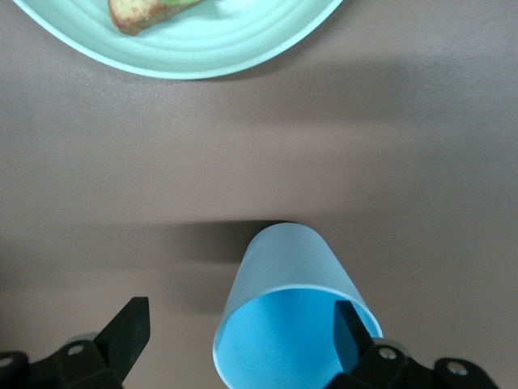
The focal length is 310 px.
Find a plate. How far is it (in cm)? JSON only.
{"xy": [216, 38], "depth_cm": 16.3}
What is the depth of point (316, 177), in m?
0.20
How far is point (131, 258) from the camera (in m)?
0.22
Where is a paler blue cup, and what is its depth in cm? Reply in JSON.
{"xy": [273, 334], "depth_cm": 19.2}
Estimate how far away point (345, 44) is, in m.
0.17
